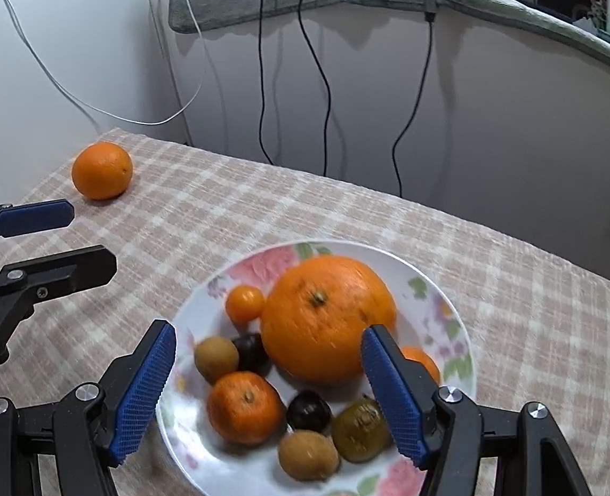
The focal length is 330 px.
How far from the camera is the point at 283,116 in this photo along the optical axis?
1.652ft

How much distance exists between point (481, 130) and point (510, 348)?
0.972 feet

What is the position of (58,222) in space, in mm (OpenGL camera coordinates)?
(-159, 17, -170)

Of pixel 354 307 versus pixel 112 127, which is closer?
pixel 354 307

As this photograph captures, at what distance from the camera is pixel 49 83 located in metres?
0.320

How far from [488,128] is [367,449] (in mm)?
396

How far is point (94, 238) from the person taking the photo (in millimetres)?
281

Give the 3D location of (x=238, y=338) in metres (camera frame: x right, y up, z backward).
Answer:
(-0.038, -0.054, -0.187)

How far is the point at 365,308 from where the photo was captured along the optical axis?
15.6 cm

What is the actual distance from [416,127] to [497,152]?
120 millimetres

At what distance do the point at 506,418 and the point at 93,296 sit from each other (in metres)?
0.286

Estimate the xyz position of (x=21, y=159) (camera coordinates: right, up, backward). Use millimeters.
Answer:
(-396, 126, -322)

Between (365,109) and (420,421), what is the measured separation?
0.437 meters

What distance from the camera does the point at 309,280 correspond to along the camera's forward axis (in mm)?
166

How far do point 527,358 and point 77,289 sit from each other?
0.278 m

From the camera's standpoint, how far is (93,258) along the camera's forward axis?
121mm

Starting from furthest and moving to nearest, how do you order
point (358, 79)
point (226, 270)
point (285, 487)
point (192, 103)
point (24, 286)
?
point (192, 103) > point (358, 79) > point (226, 270) > point (285, 487) > point (24, 286)

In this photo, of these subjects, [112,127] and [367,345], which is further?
[112,127]

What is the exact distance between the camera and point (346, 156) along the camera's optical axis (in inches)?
19.93

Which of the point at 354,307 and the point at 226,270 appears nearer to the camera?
the point at 354,307

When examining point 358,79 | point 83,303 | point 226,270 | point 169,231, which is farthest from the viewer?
point 358,79

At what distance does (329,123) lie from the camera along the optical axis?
1.564 feet

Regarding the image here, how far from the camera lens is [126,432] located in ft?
0.205
